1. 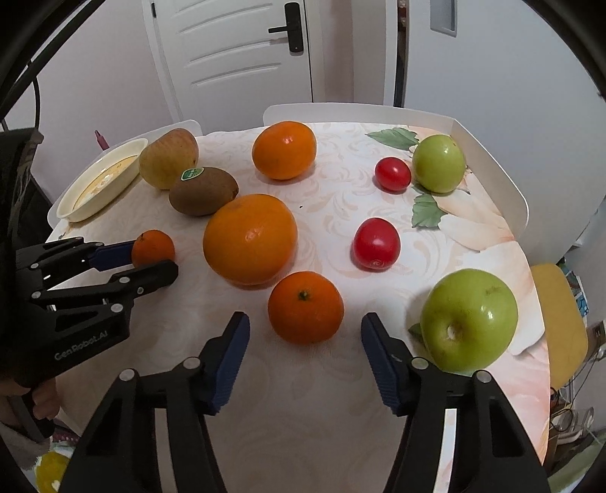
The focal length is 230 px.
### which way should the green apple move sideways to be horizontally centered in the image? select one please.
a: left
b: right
a: left

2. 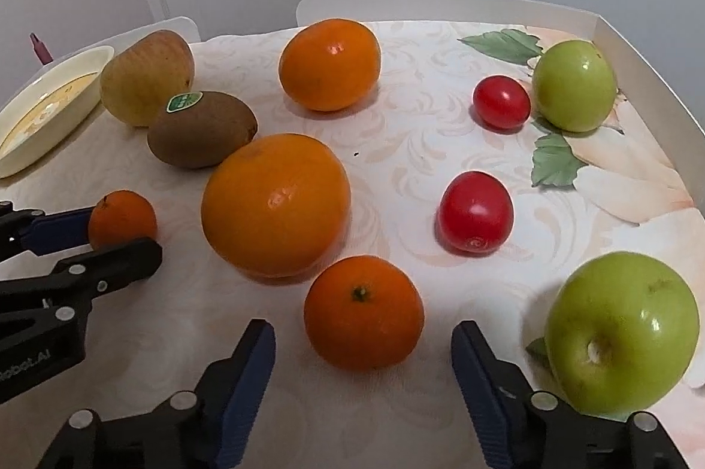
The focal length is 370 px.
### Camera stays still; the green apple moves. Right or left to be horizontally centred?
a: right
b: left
b: left

